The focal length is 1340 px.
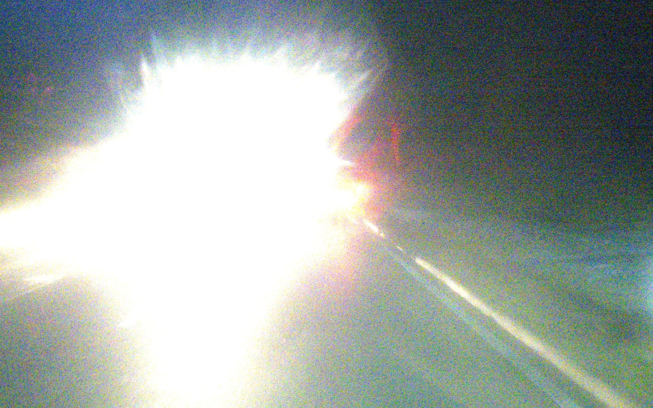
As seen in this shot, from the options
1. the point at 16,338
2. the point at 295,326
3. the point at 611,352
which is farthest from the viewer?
the point at 295,326

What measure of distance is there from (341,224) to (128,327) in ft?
69.2

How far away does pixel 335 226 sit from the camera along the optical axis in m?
33.0

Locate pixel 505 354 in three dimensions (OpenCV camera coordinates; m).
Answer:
(1.38, 1.15, 10.30)

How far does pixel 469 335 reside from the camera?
37.6 ft

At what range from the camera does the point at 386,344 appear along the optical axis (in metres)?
10.6

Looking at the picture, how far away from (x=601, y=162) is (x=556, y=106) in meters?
4.82

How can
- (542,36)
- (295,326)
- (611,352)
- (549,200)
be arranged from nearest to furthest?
(611,352), (295,326), (542,36), (549,200)

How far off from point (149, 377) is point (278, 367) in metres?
1.01

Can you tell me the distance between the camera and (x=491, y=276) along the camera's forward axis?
1592 cm

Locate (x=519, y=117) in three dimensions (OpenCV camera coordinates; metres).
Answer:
(6.24, -2.78, 43.13)

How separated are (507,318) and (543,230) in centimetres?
1052

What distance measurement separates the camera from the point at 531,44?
116 ft

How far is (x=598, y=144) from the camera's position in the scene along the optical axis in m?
30.9

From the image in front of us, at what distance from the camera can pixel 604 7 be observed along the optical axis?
115ft

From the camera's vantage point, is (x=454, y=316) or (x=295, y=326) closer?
(x=295, y=326)

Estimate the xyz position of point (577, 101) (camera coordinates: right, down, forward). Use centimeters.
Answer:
(657, -266, 3503)

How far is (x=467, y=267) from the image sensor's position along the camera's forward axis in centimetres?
1793

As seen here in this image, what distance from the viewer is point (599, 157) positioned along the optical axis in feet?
101

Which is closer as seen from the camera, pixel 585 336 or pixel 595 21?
pixel 585 336

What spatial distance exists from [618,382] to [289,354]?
8.11 ft

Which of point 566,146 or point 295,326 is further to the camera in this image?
point 566,146

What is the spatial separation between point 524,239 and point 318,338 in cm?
1257
